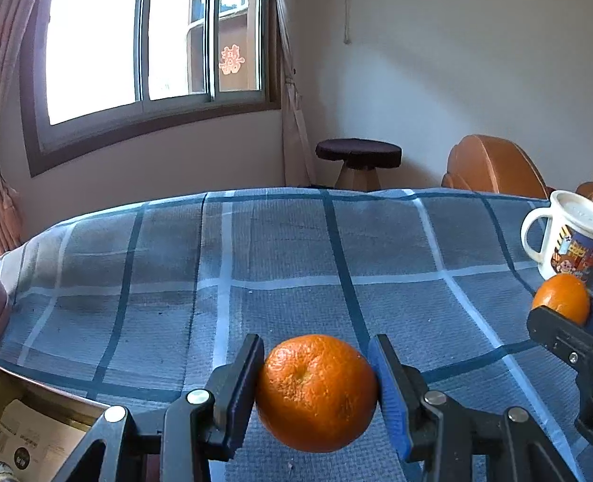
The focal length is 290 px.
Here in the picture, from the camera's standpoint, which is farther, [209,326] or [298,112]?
[298,112]

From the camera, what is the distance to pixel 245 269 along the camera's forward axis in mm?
258

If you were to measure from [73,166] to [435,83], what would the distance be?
235.4 cm

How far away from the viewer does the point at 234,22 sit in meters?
1.60

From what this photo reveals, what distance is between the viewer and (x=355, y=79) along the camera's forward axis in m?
2.11

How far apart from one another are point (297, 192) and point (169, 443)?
0.913 feet

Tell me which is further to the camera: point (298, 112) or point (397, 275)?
point (298, 112)

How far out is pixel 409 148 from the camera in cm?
219.0

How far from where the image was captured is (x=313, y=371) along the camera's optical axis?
0.09 metres

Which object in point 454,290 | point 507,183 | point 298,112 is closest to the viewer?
point 454,290

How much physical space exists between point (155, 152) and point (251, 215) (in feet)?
3.87

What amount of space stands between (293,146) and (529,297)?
2.26 meters

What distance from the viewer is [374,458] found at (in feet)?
0.39

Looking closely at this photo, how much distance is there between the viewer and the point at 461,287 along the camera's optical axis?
244mm

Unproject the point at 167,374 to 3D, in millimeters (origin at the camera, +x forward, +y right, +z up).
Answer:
(173, -91, -91)

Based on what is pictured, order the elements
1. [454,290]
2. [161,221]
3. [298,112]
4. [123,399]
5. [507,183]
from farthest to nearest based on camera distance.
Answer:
[298,112], [507,183], [161,221], [454,290], [123,399]

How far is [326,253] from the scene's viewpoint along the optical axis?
0.27 metres

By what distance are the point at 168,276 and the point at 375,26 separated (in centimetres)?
247.9

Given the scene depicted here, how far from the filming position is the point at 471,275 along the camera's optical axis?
25.8 cm

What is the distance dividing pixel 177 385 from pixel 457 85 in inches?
96.74

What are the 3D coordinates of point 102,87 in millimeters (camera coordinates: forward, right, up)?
(928, -854, 689)

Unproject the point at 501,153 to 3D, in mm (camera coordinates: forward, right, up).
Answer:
(1006, 890, 411)

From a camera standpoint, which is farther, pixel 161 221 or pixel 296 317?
pixel 161 221
